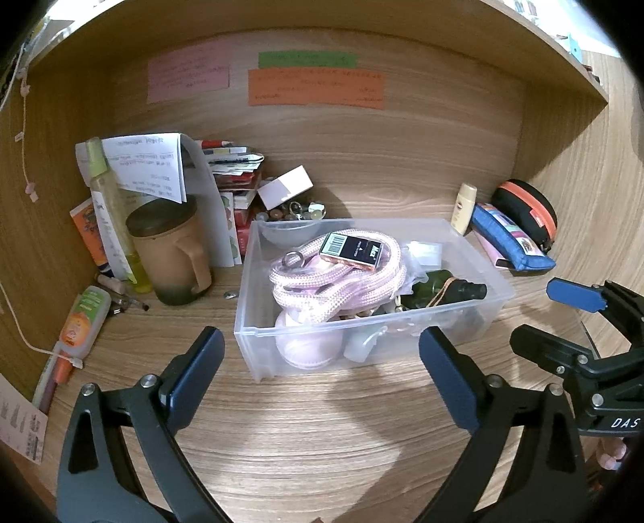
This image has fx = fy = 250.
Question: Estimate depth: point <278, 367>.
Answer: 19.2 cm

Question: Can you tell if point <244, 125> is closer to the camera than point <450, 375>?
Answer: No

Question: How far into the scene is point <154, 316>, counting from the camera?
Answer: 24.7 cm

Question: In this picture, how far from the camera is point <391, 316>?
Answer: 17.1 cm

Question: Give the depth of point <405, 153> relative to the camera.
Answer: 37.6 cm

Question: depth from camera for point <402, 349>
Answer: 20.8 cm

